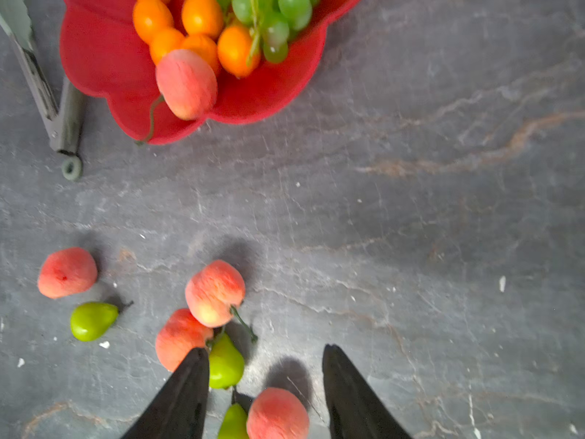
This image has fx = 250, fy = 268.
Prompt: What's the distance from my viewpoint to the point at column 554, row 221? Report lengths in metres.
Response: 0.170

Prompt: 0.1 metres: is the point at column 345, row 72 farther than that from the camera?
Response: Yes.

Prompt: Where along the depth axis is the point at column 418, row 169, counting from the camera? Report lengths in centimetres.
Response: 18.3

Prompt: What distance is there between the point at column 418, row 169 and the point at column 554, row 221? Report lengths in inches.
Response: 3.2

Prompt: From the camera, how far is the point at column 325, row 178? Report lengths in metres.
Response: 0.192

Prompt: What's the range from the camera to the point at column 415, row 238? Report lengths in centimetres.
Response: 18.1

